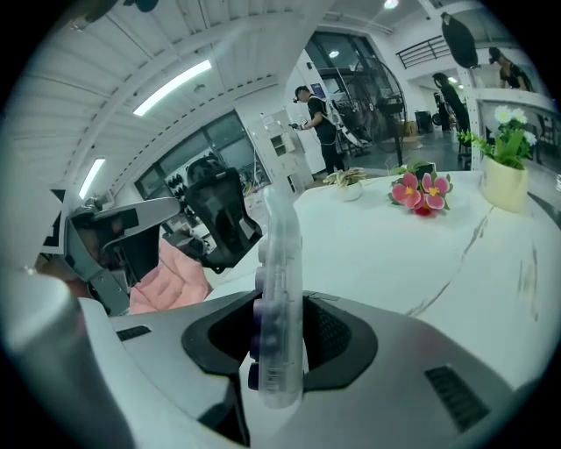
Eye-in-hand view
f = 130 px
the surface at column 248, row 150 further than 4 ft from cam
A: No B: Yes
B
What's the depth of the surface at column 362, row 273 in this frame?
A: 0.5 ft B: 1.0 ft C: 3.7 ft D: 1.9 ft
A
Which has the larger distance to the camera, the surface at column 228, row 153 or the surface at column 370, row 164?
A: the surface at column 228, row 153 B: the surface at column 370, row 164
A
